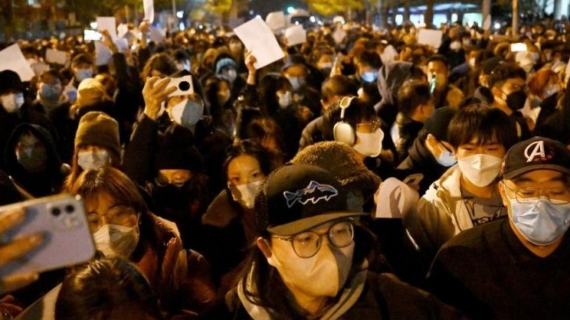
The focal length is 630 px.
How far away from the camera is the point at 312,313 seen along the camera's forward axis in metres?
2.20

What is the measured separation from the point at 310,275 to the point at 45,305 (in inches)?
37.6

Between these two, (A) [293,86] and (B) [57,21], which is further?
(B) [57,21]

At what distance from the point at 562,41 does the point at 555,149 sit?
12.4 meters

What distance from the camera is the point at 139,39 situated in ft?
44.6

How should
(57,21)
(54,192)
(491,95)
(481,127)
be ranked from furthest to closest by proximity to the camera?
(57,21)
(491,95)
(54,192)
(481,127)

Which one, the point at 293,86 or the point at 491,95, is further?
the point at 293,86

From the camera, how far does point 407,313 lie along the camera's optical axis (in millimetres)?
2107

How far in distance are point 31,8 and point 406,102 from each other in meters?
44.1

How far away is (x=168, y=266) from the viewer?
9.96 ft

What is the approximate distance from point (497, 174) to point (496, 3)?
43.1 meters

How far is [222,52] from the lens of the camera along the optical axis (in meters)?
10.1

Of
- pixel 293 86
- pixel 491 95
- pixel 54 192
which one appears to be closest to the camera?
pixel 54 192

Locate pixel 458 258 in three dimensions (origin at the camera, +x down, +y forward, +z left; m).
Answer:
(0.41, 2.65, -0.72)

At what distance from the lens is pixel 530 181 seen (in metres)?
2.67

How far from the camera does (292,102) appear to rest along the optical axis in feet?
23.5

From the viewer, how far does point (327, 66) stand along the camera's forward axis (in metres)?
11.3

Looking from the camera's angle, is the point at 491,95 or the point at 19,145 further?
the point at 491,95

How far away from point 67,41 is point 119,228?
19.6m

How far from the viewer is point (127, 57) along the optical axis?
39.9 ft

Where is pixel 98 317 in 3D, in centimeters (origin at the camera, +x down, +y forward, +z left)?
(55, 219, 65)

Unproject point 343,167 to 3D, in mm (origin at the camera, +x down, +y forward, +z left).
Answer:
(40, 3482, -321)

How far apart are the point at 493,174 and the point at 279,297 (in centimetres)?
163
